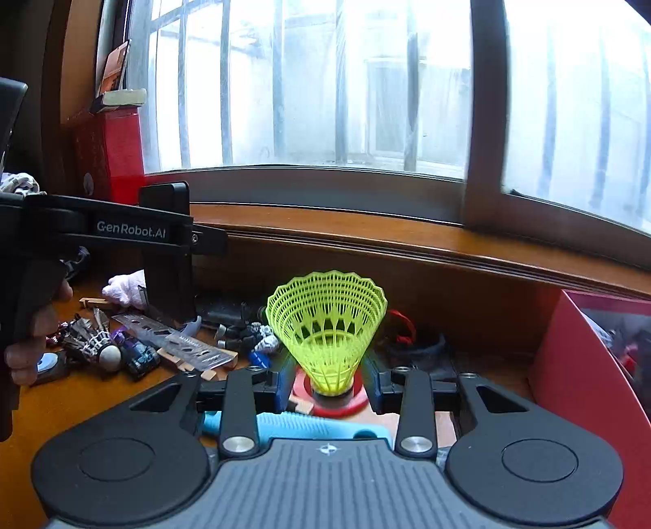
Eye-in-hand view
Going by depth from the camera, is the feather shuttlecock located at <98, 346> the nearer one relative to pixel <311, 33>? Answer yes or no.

Yes.

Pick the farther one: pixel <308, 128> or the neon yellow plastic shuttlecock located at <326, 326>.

Pixel <308, 128>.

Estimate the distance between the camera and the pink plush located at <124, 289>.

326 mm.

